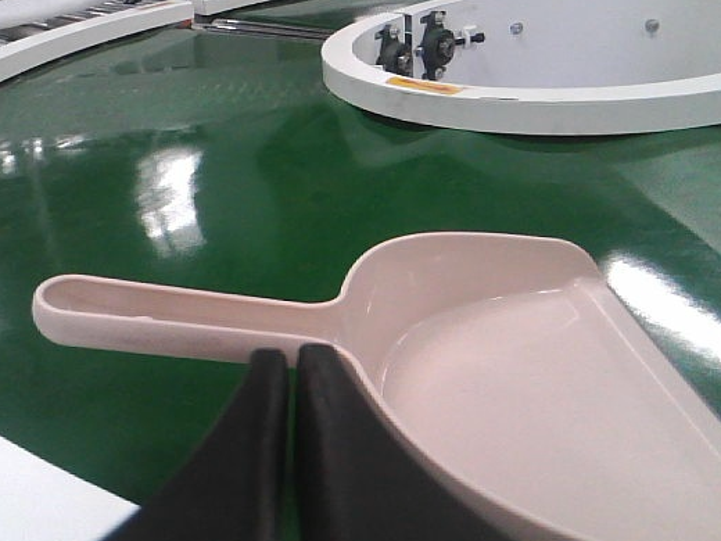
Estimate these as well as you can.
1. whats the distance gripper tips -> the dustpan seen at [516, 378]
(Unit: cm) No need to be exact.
approx 25 centimetres
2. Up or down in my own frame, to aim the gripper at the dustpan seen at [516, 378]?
down
